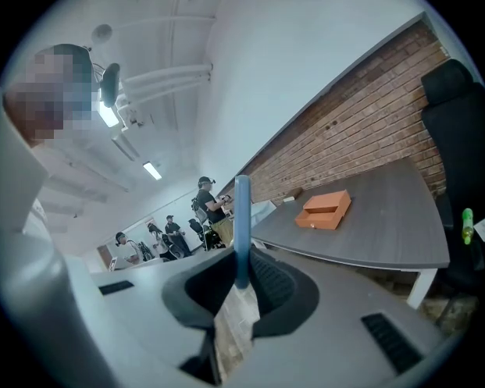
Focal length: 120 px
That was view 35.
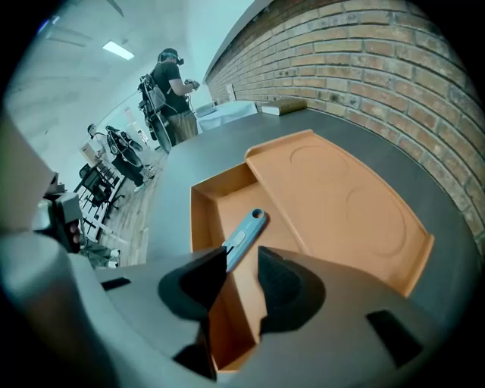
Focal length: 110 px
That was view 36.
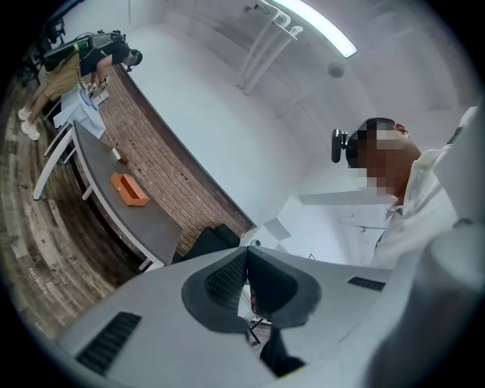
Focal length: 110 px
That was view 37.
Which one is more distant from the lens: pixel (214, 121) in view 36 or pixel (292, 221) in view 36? pixel (214, 121) in view 36
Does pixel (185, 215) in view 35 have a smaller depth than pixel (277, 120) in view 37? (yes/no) no
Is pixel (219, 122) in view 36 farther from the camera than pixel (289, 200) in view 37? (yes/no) no
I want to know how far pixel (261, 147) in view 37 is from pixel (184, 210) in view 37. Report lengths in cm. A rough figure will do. approx. 128 cm
